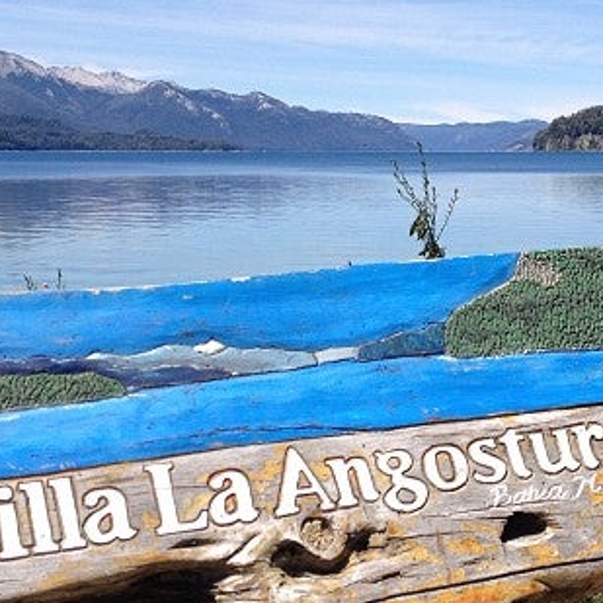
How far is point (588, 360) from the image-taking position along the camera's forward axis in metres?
2.32

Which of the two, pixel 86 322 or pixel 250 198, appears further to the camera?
pixel 250 198

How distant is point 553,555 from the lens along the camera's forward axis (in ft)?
6.78

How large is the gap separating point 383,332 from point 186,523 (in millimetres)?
571

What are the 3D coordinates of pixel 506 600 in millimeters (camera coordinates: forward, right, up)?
(2008, 357, -521)

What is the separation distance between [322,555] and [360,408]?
28 cm

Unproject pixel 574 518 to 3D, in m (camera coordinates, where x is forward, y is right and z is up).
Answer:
(2.11, 0.50, -0.40)

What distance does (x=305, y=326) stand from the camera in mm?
2217

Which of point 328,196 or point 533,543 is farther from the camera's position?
point 328,196

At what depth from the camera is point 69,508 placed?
1.87 metres

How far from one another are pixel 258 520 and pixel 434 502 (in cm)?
32

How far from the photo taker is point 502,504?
2073 millimetres

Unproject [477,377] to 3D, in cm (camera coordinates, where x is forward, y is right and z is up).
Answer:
(222, 34, -15)

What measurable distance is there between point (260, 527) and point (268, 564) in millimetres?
63

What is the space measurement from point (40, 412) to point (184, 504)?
0.29 metres

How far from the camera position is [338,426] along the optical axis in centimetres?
206

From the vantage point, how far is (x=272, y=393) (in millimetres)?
2072

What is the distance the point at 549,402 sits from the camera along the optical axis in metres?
2.21

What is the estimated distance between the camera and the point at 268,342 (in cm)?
218

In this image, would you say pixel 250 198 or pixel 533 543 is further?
pixel 250 198

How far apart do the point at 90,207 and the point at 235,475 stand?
6089 cm
